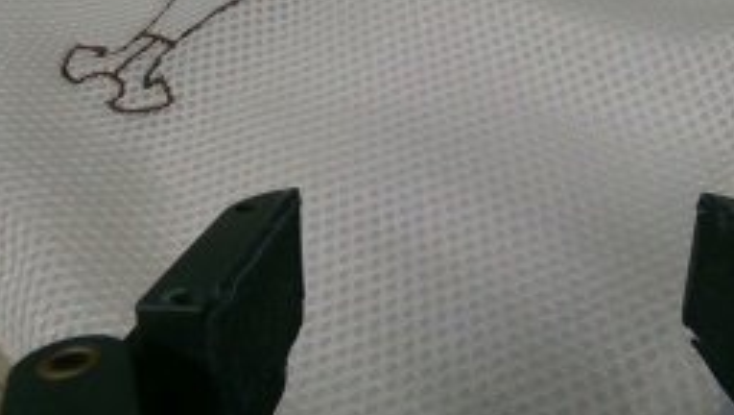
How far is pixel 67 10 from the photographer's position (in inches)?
9.07

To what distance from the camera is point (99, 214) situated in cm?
18.0

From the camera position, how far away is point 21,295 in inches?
6.71

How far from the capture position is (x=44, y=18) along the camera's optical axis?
229 mm

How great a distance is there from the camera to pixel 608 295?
0.145 meters

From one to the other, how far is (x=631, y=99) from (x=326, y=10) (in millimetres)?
100

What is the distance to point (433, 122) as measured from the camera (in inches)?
7.02

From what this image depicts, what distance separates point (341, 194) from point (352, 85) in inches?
1.52

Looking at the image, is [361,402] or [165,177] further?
[165,177]

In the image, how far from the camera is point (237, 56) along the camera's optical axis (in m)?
0.201

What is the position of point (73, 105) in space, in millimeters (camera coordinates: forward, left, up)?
(204, 91, 32)

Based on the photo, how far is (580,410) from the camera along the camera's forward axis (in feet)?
0.434

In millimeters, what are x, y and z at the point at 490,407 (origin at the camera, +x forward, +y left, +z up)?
(131, -26, -42)

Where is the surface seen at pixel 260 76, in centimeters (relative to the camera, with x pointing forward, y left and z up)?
(19.8, 3.3, 4.1)

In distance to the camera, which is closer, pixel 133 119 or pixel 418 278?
pixel 418 278

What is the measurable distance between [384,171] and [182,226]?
0.185 feet

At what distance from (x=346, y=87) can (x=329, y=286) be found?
0.214ft

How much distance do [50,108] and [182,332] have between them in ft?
0.532

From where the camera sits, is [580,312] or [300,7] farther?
[300,7]

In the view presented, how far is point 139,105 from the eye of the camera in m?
0.199

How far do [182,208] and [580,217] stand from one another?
0.107 metres
